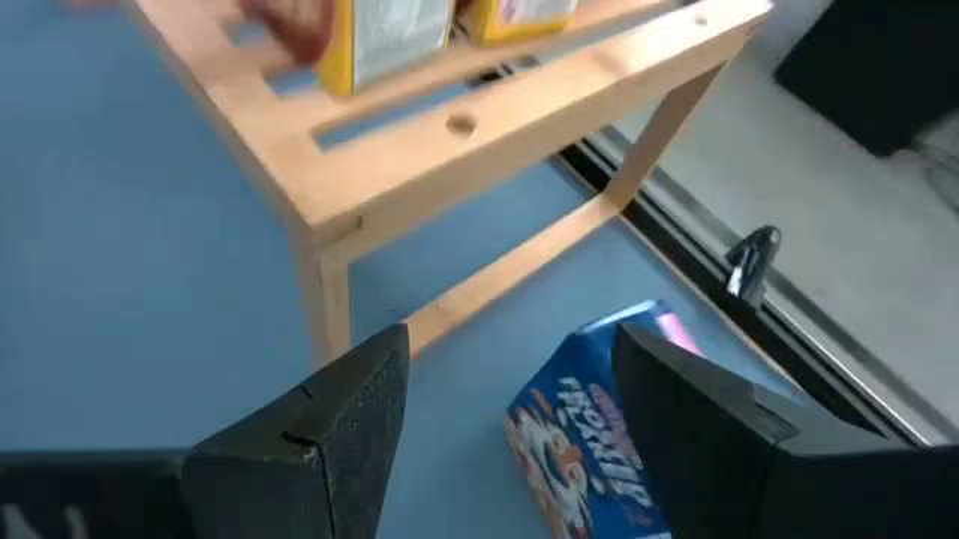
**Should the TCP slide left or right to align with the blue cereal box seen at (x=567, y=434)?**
right

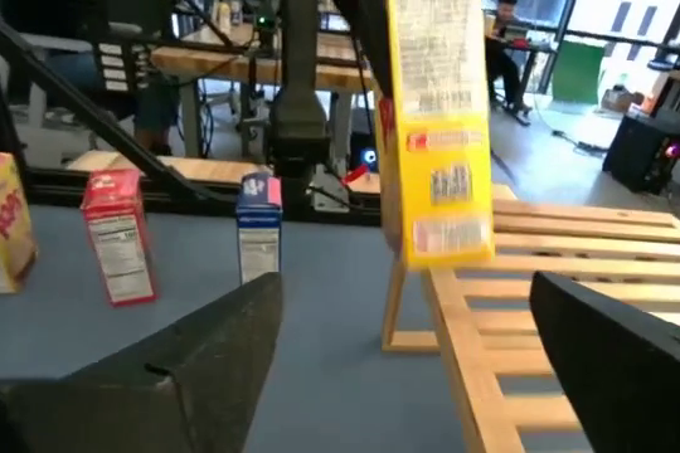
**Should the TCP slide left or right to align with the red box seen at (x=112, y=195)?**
left

